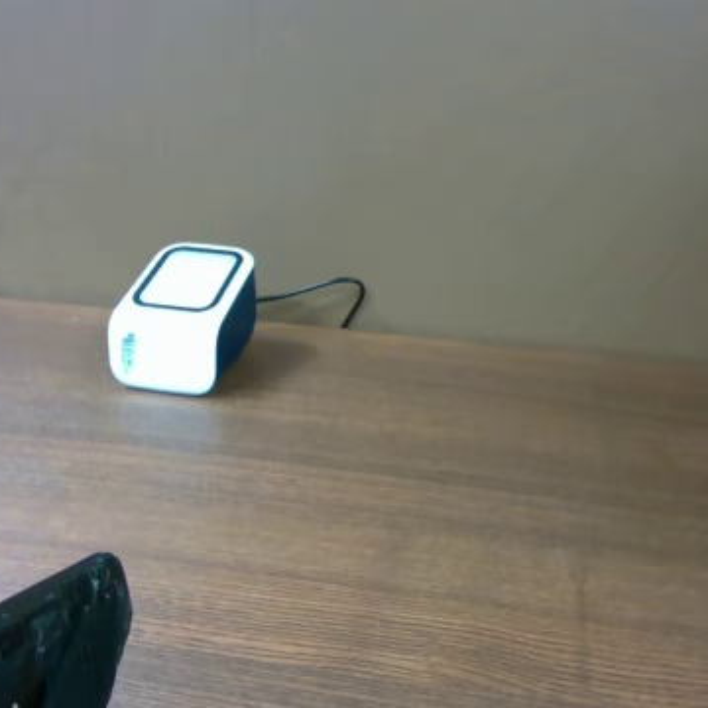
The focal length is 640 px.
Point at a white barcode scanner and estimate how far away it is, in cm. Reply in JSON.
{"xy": [181, 317], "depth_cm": 49.5}
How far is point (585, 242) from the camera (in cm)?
60.8
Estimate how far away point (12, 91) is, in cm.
58.6
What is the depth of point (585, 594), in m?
0.350
